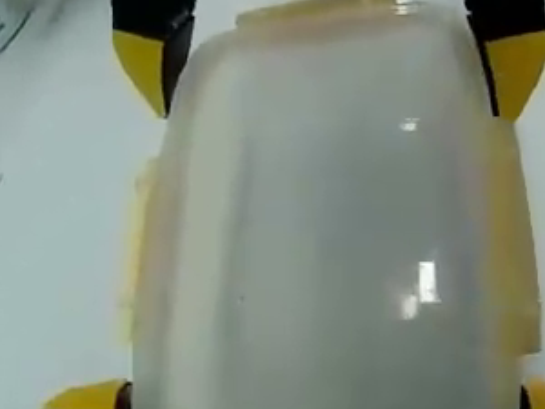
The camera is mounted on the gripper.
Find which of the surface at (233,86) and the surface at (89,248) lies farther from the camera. The surface at (89,248).
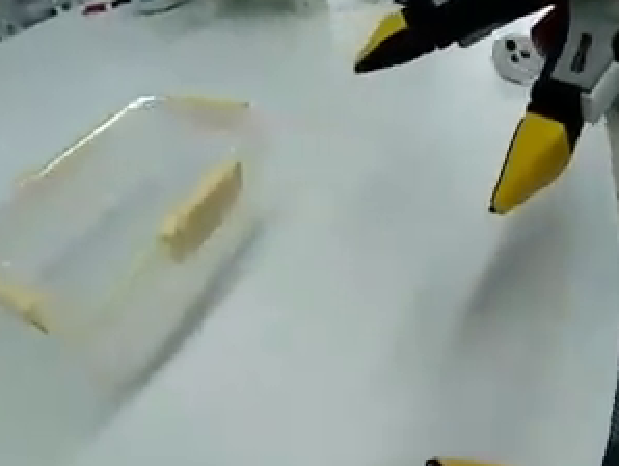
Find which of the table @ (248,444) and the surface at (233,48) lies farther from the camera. The surface at (233,48).
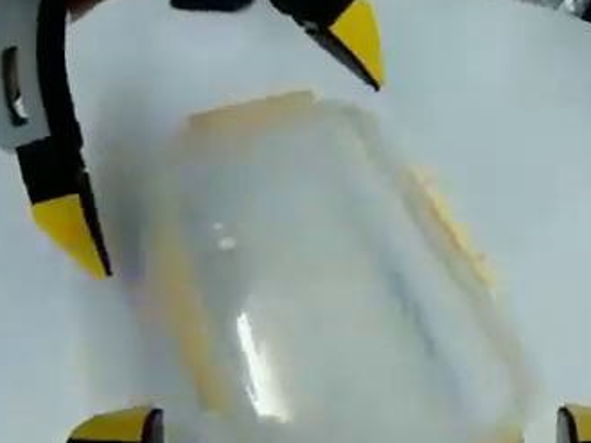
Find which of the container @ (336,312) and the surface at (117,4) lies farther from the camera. The surface at (117,4).
